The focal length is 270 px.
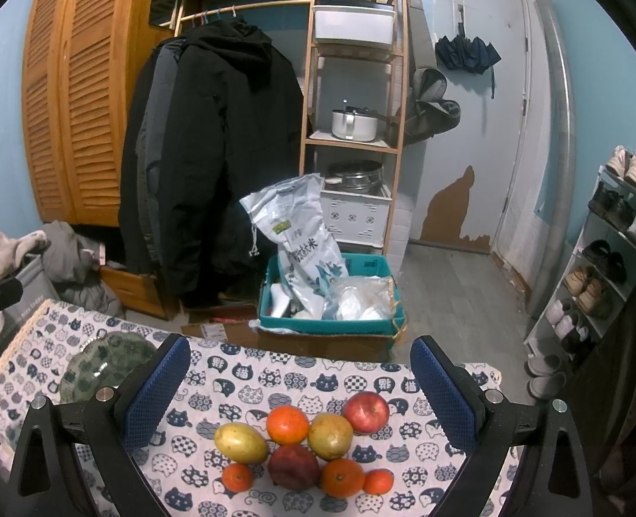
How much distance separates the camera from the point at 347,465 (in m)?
0.292

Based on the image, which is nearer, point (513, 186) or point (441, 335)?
point (441, 335)

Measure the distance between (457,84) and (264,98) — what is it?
1.189m

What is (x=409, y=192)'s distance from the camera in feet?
3.625

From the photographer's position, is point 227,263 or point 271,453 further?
point 227,263

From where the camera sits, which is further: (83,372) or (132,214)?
(132,214)

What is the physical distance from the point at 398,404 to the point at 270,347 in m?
0.362

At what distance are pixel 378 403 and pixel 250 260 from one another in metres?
0.502

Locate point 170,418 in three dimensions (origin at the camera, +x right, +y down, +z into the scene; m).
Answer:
(-0.234, 0.260, 0.336)

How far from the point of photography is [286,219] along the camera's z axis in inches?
24.81

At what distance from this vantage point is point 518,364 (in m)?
0.897

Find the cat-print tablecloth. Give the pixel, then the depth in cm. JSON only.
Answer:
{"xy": [242, 374], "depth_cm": 44.5}

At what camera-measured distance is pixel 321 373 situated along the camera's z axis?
457 mm

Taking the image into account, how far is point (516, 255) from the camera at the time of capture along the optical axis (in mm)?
1452

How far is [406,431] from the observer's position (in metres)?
0.378

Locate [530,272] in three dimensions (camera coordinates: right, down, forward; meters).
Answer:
(1.345, 0.079, 1.324)

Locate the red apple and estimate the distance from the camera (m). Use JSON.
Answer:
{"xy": [366, 412], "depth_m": 0.355}

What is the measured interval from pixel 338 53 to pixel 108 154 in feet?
2.719

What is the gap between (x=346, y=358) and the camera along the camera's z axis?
0.686m
